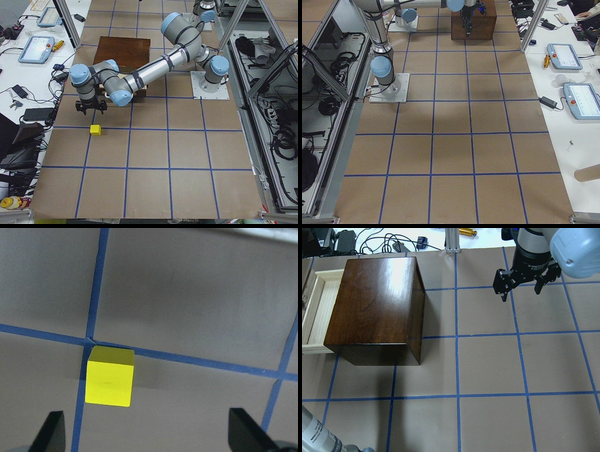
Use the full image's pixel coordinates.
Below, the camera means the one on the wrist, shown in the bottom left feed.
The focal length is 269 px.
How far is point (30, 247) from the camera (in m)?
0.300
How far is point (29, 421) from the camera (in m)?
0.349
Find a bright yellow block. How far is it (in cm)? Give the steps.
Position in the image: (108, 379)
Endpoints: (106, 404), (112, 347)
Size in pixels = √((112 - 106)² + (404 - 347)²) = 57 px
True size ≈ 6.4 cm
Depth = focal length · true size / size in pixels = 269 · 6.4 / 57 = 30.2 cm
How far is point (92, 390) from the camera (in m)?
0.297
